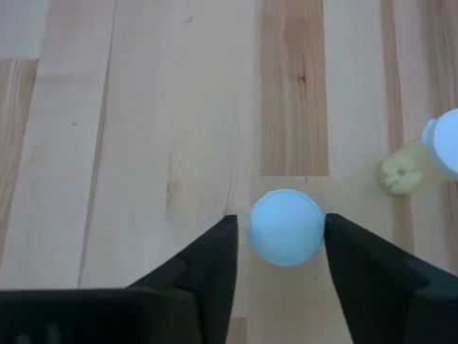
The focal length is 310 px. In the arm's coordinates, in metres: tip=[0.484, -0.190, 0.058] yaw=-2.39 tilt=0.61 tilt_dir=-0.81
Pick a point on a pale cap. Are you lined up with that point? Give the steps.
Pale cap: at (285, 226)
Where the gripper would land if lowered vertically: (281, 229)
Gap right in the picture ≈ 0.001 m
Gap up in the picture ≈ 0.000 m
Picture right, in the arm's axes = (cos(yaw), sin(yaw)) = (cos(-2.39), sin(-2.39)) = (-0.731, -0.683)
Picture up, in the arm's axes = (-sin(yaw), cos(yaw)) = (0.683, -0.731)
Move = gap right × picture right + gap up × picture up = 0.001 × (-0.731, -0.683) + 0.000 × (0.683, -0.731) = (-0.001, -0.001) m
Target = tip + move = (0.484, -0.190) + (-0.001, -0.001) = (0.483, -0.191) m
Distance to move = √((-0.001)² + (-0.001)²) = 0.001 m
Lined up (within 0.02 m)? 0.001 < 0.02, so yes
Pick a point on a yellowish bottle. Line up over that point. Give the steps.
Yellowish bottle: at (449, 152)
Where the gripper would land if lowered vertically: (281, 229)
Gap right in the picture ≈ 0.063 m
Gap up in the picture ≈ 0.027 m
Picture right, in the arm's axes = (cos(yaw), sin(yaw)) = (cos(-2.39), sin(-2.39)) = (-0.731, -0.683)
Picture up, in the arm's axes = (-sin(yaw), cos(yaw)) = (0.683, -0.731)
Move = gap right × picture right + gap up × picture up = 0.063 × (-0.731, -0.683) + 0.027 × (0.683, -0.731) = (-0.028, -0.063) m
Target = tip + move = (0.484, -0.190) + (-0.028, -0.063) = (0.456, -0.253) m
Distance to move = √((-0.028)² + (-0.063)²) = 0.069 m
Lined up before the move (within 0.02 m)? 0.069 ≥ 0.02, so no
